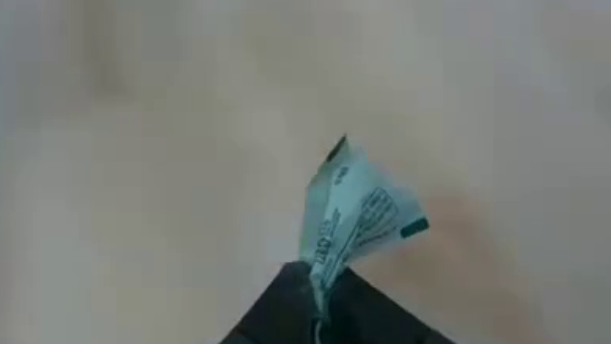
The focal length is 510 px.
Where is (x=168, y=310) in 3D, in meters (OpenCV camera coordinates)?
(-0.038, 0.038, 0.136)

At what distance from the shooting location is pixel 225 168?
0.514ft

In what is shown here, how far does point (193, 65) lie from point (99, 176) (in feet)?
0.168

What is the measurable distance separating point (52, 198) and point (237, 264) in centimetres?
7.0

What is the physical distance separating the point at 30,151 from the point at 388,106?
123mm

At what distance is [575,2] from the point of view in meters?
0.167

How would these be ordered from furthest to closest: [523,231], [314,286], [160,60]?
[160,60]
[523,231]
[314,286]

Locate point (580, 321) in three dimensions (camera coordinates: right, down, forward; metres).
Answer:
(0.064, 0.035, 0.120)

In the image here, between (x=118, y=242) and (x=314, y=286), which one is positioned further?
(x=118, y=242)

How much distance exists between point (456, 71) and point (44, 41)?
0.519 ft

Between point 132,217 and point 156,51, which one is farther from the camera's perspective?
point 156,51

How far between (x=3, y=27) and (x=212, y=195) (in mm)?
134

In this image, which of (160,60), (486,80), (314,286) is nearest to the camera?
(314,286)

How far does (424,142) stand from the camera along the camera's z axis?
150 mm

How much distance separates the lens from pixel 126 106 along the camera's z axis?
0.176 m

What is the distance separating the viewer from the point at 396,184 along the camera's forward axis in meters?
0.145

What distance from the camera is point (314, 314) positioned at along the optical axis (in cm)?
8.3

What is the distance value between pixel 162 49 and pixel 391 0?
8.4 centimetres

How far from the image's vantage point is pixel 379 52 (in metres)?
0.170

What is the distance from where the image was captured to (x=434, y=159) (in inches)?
5.79

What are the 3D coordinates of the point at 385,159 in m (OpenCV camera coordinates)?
(0.023, -0.003, 0.150)

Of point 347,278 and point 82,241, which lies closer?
point 347,278

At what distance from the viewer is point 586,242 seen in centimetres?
12.9
